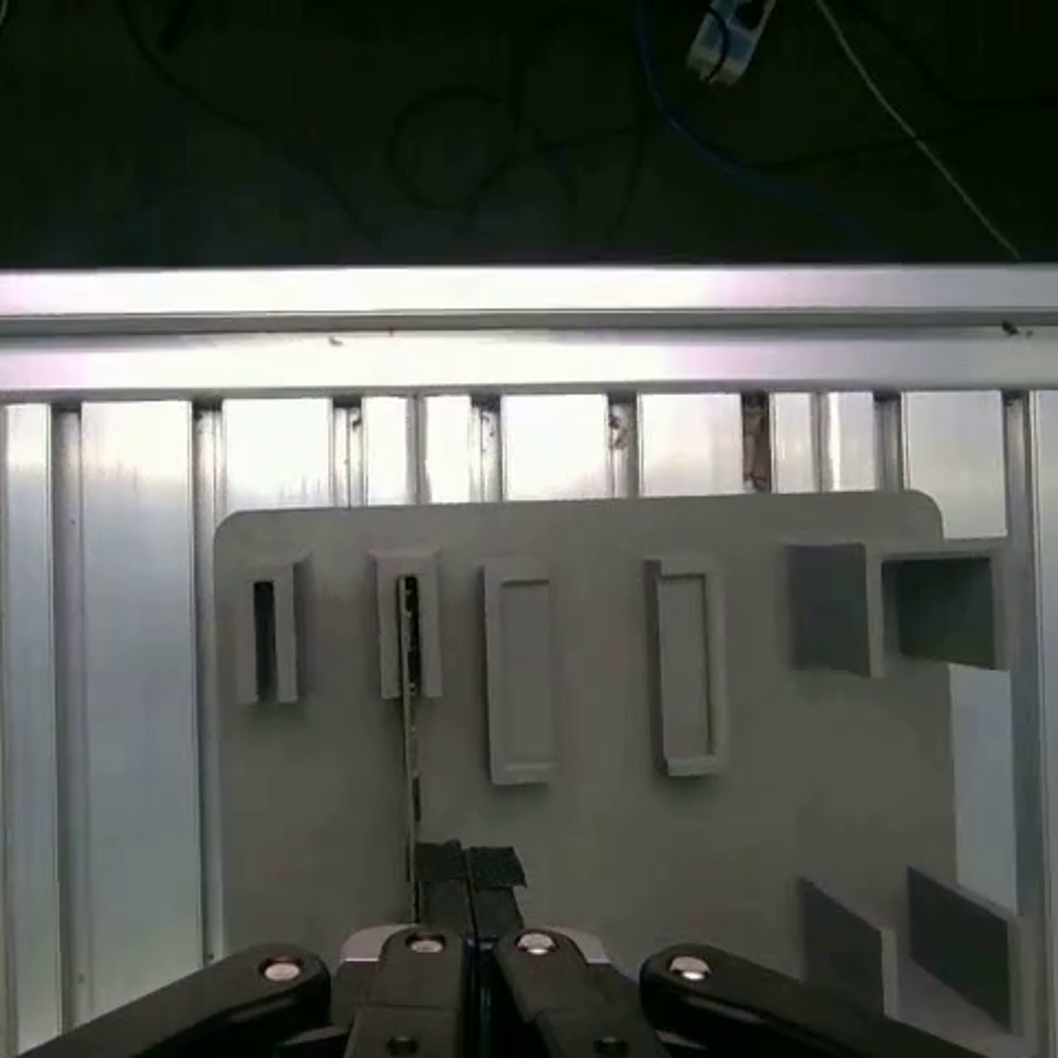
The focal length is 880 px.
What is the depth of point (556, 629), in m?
0.243
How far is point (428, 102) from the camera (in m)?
1.084
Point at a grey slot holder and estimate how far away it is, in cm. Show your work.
Position in the image: (684, 596)
Endpoints: (682, 555), (692, 775)
Size in pixels = √((692 − 682)² + (775 − 555)²) = 220 px
True size ≈ 5.9 cm
Distance from the camera = focal length × true size ÷ size in pixels = 880 × 5.9 ÷ 220 = 23.6 cm
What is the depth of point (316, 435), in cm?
25.1
